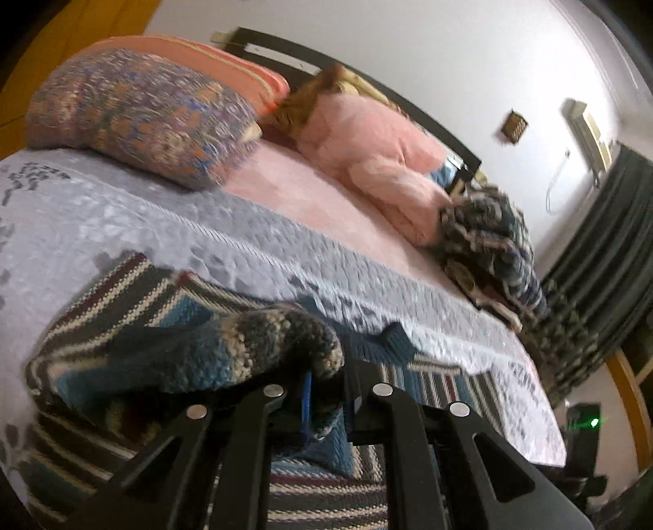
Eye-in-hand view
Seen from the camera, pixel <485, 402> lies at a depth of 29.0 cm.
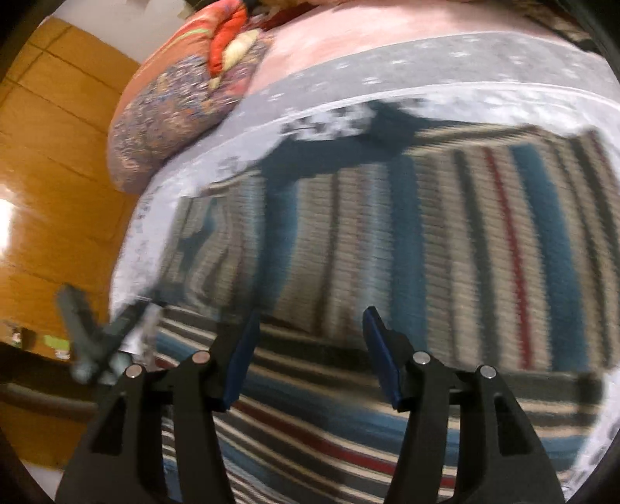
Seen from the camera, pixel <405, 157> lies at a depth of 17.2 cm.
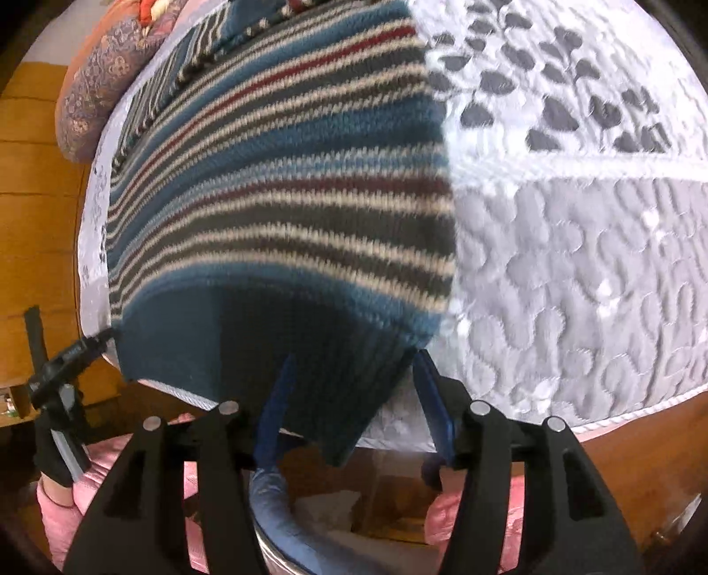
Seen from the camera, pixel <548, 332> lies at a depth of 11.4 cm.
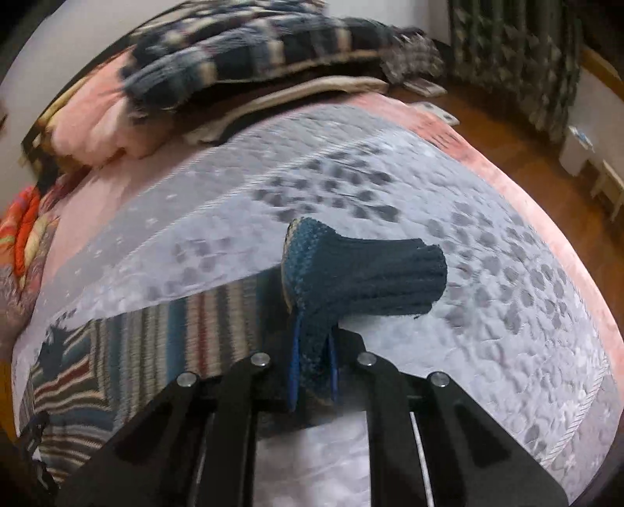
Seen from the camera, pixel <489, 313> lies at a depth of 16.3 cm.
